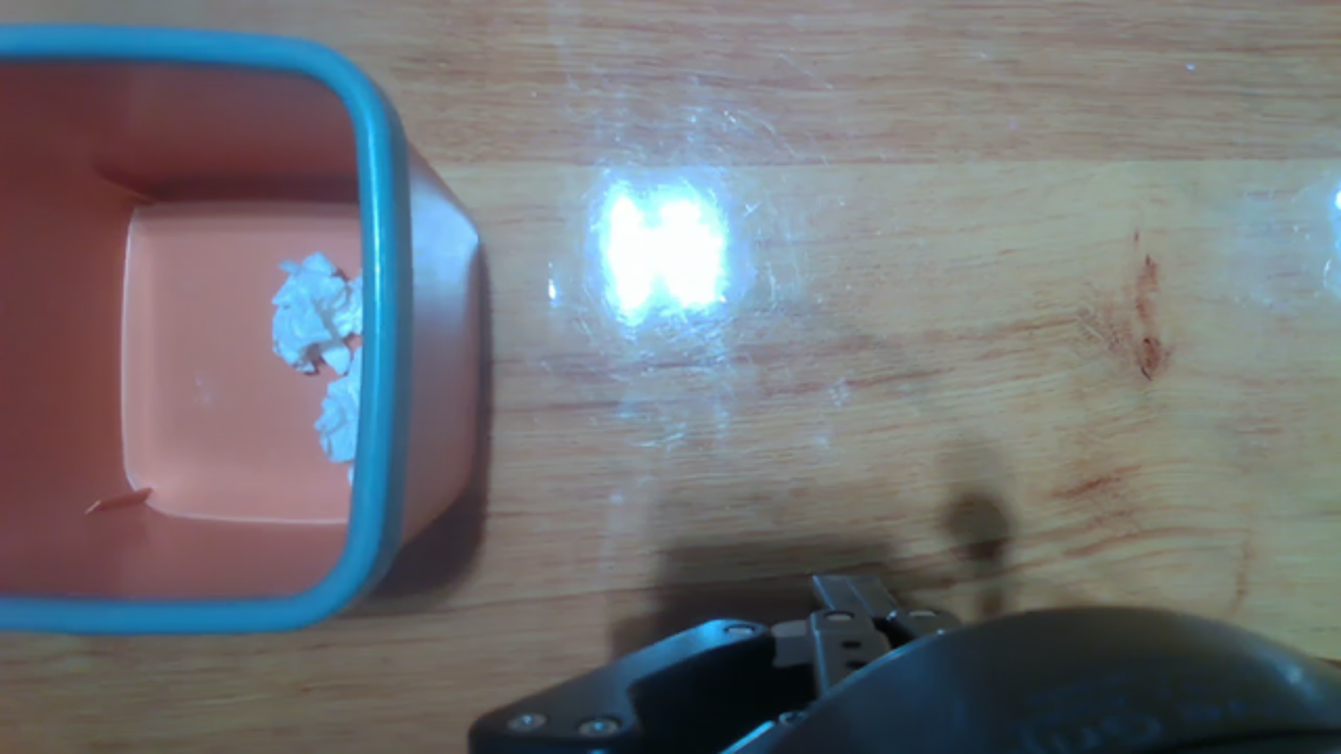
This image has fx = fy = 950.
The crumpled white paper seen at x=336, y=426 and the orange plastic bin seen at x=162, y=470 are 9.5 centimetres apart.
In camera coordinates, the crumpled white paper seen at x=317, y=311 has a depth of 36.6 centimetres.
